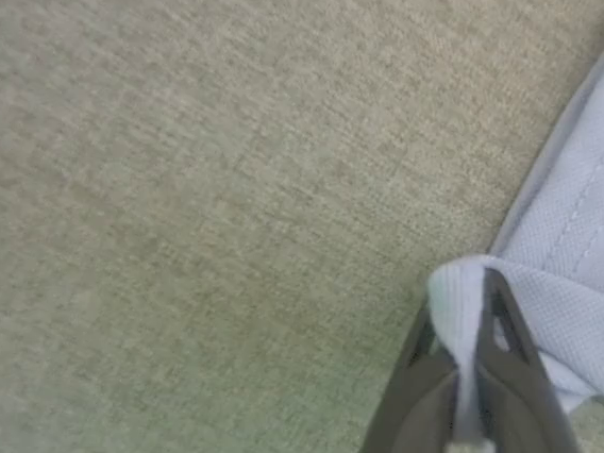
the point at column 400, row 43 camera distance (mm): 112
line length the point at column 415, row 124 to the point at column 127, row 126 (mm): 56
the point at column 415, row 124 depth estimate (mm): 111
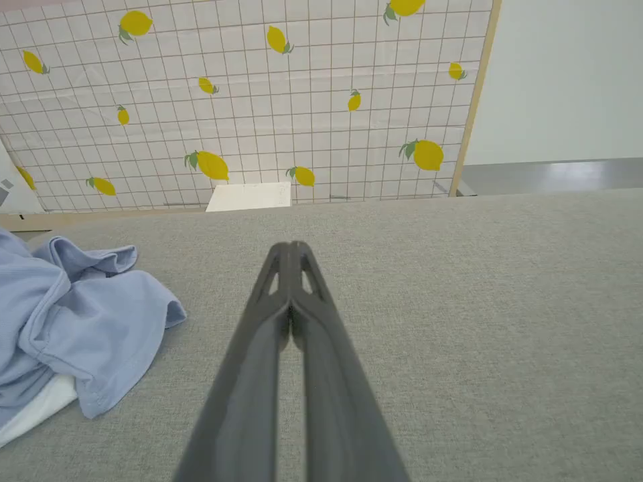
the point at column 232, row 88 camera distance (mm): 766
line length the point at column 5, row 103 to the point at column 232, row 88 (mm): 610
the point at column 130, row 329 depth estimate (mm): 227
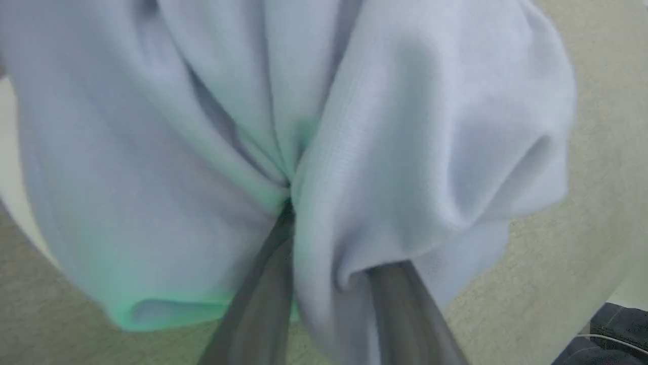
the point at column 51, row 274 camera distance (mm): 80
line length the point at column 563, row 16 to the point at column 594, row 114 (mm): 82
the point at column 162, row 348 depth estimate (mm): 88
